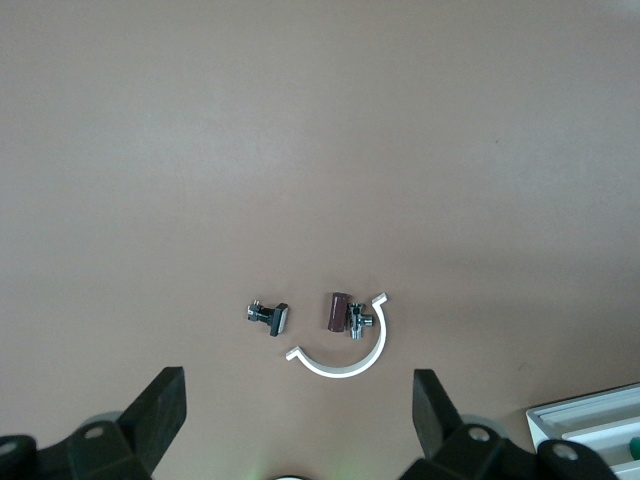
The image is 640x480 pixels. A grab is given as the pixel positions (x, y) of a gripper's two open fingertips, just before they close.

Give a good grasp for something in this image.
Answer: [[325, 308], [368, 329]]

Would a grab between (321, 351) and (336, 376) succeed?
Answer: No

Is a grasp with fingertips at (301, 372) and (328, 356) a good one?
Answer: Yes

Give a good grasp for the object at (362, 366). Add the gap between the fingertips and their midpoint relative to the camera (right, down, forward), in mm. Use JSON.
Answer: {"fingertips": [[353, 350], [377, 371]], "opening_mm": 56, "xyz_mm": [74, 201, 668]}

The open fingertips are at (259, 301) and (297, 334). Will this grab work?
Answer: No

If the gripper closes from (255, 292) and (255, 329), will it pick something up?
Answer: Yes

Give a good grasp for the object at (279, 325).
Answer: [[242, 313], [293, 316]]

